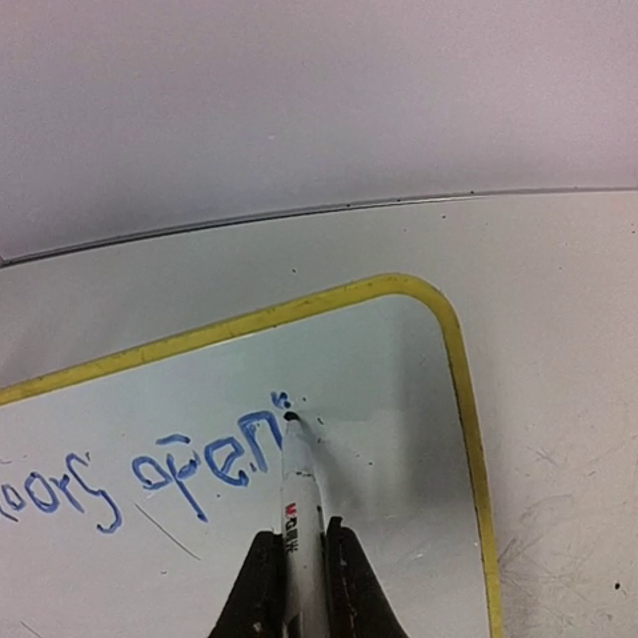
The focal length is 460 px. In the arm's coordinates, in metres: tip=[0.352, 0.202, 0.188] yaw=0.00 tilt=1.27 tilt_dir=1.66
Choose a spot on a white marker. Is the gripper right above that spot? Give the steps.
White marker: pixel (307, 621)
Spot straight below the gripper: (395, 634)
Gap right in the picture ≈ 0.005 m (measured parallel to the ground, though from here the point appears left of the landing spot)
Gap up in the picture ≈ -0.020 m (measured parallel to the ground, though from here the point appears above the landing spot)
Picture right, in the arm's axes = (cos(yaw), sin(yaw)) = (cos(0.00), sin(0.00)) = (1.000, 0.000)
Picture up, in the arm's axes = (-sin(yaw), cos(yaw)) = (0.000, 1.000)
Move = gap right × picture right + gap up × picture up = 0.005 × (1.000, 0.000) + (-0.020) × (0.000, 1.000) = (0.005, -0.020) m
Goal = tip + move = (0.352, 0.202) + (0.005, -0.020) = (0.357, 0.182) m
Distance to move = √(0.005² + (-0.020)²) = 0.021 m
Lined up (within 0.02 m)? 0.021 ≥ 0.02, so no
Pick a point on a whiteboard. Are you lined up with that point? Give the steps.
Whiteboard: pixel (91, 498)
Spot straight below the gripper: (395, 634)
Gap right in the picture ≈ -0.098 m
Gap up in the picture ≈ 0.033 m
Picture right, in the arm's axes = (cos(yaw), sin(yaw)) = (cos(0.00), sin(0.00)) = (1.000, 0.000)
Picture up, in the arm's axes = (-sin(yaw), cos(yaw)) = (0.000, 1.000)
Move = gap right × picture right + gap up × picture up = -0.098 × (1.000, 0.000) + 0.033 × (0.000, 1.000) = (-0.098, 0.033) m
Goal = tip + move = (0.352, 0.202) + (-0.098, 0.033) = (0.254, 0.235) m
Distance to move = √((-0.098)² + 0.033²) = 0.103 m
Lined up (within 0.02 m)? 0.103 ≥ 0.02, so no
